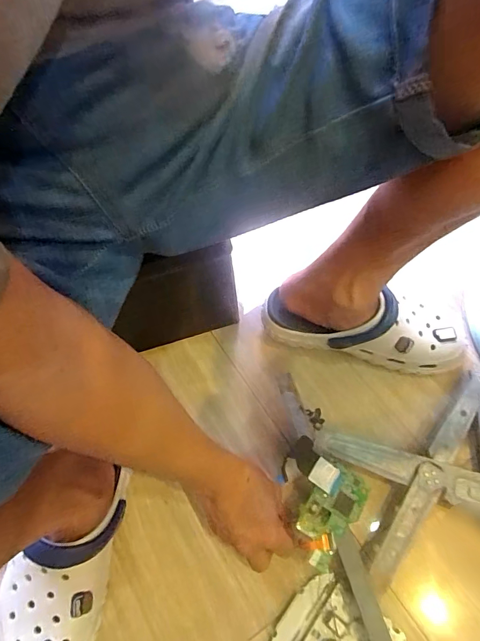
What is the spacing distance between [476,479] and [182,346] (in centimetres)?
41.1

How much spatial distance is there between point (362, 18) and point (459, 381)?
445 mm

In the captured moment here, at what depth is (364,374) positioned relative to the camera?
570 mm

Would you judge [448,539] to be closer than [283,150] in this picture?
No

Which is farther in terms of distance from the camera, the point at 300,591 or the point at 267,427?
the point at 267,427

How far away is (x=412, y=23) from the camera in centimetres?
25.1

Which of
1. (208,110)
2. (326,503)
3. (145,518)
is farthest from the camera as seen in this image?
(145,518)

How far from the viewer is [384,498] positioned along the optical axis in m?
0.49

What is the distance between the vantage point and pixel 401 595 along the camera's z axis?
1.453ft

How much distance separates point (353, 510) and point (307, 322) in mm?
228

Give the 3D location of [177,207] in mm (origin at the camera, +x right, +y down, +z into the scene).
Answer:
(-53, -96, 347)

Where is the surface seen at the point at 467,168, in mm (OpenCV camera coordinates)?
(185, -123, 329)

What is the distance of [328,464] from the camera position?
0.46 metres

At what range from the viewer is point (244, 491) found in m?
0.41

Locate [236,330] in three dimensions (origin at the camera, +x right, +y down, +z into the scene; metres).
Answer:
(-0.005, 0.015, 0.615)

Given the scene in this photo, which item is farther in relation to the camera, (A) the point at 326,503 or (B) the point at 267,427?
(B) the point at 267,427

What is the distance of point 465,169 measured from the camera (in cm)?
33.1

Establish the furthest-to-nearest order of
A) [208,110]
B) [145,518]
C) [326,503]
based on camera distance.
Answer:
[145,518]
[326,503]
[208,110]

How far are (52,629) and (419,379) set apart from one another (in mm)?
507

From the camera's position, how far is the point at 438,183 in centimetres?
35.0

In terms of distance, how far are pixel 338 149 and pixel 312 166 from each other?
0.02 metres

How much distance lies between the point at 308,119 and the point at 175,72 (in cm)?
10.4

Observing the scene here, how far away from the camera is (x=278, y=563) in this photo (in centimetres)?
46.3
